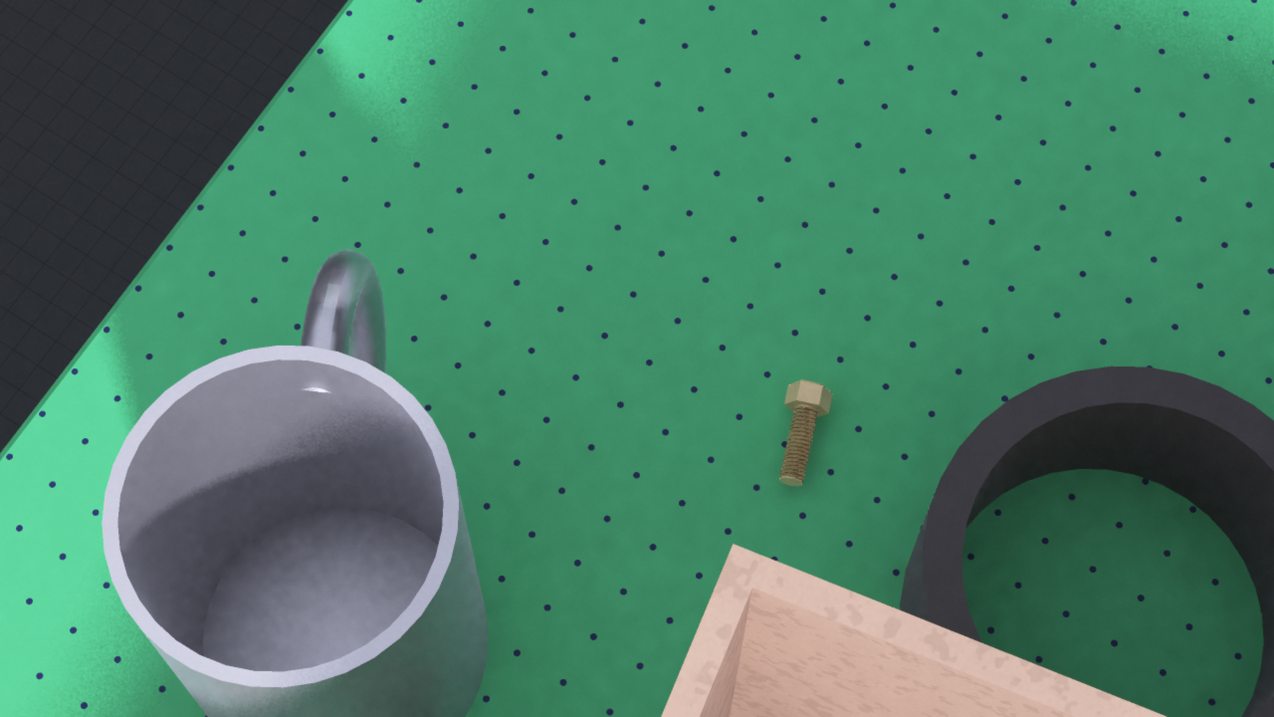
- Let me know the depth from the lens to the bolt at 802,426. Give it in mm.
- Roughly 586 mm from the viewpoint.
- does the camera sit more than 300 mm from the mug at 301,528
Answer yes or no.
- Yes.
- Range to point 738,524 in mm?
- 585 mm.
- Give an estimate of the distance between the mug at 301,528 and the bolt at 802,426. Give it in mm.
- It comes to 120 mm.
